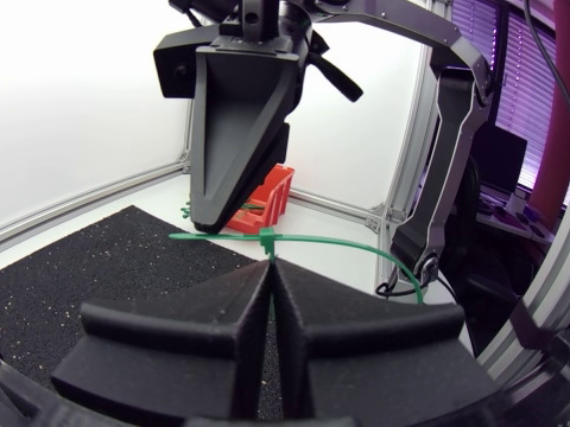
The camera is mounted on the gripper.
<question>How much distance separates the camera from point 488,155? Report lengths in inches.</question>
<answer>That's 55.2 inches.</answer>
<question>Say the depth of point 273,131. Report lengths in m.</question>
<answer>Point 273,131 sits about 0.116 meters away.</answer>
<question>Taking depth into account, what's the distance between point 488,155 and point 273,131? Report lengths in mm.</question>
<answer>About 1914 millimeters apart.</answer>
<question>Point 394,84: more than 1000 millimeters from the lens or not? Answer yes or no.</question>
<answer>no</answer>
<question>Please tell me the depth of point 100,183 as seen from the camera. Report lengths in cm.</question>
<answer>60.7 centimeters or so.</answer>
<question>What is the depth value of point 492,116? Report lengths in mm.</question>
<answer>That's 1729 millimeters.</answer>
